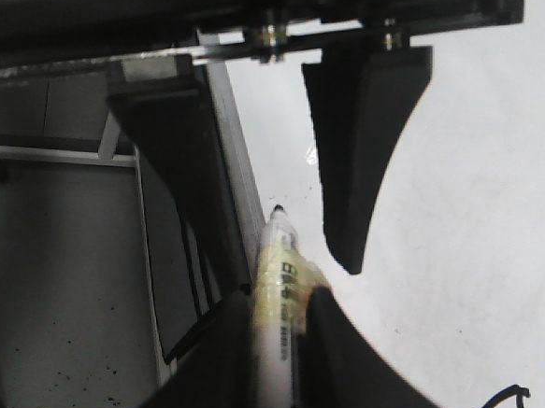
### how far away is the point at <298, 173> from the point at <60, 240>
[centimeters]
98.5 centimeters

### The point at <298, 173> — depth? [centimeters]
35.9 centimeters

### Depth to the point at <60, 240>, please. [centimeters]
116.6 centimeters

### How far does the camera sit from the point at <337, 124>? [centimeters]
14.8 centimeters

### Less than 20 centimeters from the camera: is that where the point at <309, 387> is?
yes

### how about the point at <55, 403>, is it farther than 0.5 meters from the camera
yes

